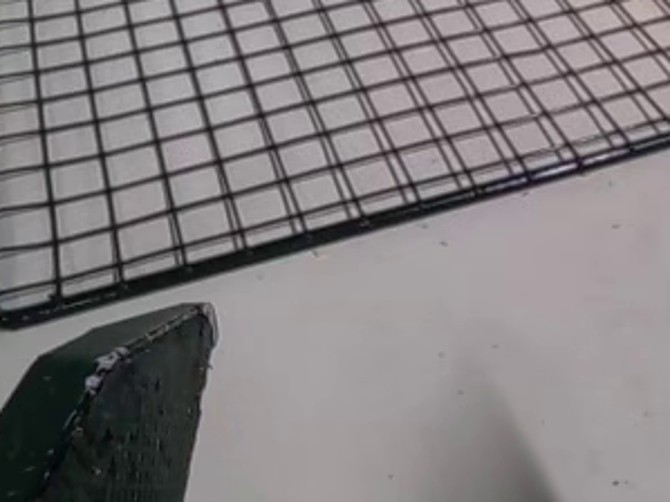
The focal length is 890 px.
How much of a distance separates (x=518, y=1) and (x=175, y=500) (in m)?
0.185

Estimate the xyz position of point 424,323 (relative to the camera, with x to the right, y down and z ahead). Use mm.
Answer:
(17, 14, 170)

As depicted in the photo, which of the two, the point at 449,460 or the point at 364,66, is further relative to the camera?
the point at 364,66

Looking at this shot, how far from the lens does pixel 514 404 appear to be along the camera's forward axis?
0.511 ft

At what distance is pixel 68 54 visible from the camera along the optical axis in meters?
0.243

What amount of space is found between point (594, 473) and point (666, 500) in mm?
12

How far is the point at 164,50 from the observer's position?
24.1 cm

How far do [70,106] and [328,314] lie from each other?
9.7 centimetres

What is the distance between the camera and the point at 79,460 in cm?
7.1

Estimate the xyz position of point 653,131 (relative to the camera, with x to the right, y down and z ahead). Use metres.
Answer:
(0.074, -0.028, 0.200)

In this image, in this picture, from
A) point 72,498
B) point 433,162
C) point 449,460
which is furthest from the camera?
point 433,162

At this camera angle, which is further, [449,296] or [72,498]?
[449,296]

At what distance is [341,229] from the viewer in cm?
18.9

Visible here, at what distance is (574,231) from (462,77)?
5.9 centimetres

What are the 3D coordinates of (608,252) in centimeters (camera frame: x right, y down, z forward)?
(5.6, 0.0, 17.7)

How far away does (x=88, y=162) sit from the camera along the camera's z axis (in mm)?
214

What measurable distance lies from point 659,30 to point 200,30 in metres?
0.122

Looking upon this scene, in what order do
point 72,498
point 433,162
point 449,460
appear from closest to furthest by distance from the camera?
point 72,498
point 449,460
point 433,162

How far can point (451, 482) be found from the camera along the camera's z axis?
0.483 ft

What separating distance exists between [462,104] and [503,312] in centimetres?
6.5

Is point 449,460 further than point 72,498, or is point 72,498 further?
point 449,460

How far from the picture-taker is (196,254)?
0.190 meters

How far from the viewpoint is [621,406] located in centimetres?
15.3
